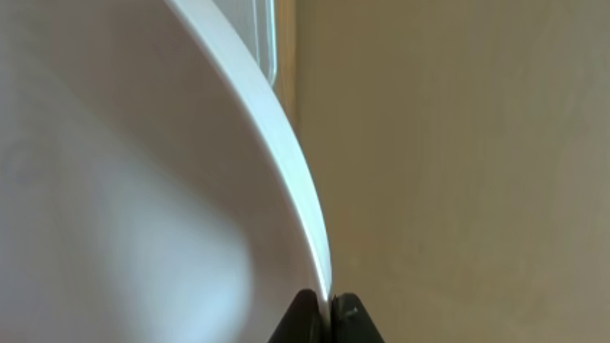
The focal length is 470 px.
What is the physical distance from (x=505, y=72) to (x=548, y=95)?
59 mm

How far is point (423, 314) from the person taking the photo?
909 mm

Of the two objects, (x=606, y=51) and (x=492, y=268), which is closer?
(x=606, y=51)

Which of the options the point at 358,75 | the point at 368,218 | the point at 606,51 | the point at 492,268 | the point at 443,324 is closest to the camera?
the point at 606,51

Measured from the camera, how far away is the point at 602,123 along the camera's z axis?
542mm

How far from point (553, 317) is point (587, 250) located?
165 mm

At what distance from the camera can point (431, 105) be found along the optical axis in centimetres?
63.7

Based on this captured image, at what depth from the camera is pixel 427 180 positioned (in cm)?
71.4

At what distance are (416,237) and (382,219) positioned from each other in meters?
0.063

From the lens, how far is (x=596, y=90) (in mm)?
525

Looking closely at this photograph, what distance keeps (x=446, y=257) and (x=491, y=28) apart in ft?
1.318

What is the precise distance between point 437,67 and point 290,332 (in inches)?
22.71

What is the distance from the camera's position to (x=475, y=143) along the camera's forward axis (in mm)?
638

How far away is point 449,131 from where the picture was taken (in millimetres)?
647

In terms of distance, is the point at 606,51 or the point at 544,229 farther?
the point at 544,229

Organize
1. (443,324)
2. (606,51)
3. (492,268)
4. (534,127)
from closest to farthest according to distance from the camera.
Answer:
(606,51) < (534,127) < (492,268) < (443,324)

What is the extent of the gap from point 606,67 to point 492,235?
0.307 meters

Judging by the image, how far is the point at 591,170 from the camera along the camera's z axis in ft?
1.906

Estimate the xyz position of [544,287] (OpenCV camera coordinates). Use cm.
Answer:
(37.8, 18.3, 72.8)

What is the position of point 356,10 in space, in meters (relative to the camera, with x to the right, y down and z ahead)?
(0.070, -0.214, 0.609)

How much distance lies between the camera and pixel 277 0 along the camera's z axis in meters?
0.594

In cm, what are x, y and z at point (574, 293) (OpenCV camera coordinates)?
(41.5, 18.7, 70.7)

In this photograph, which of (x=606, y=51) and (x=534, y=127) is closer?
(x=606, y=51)
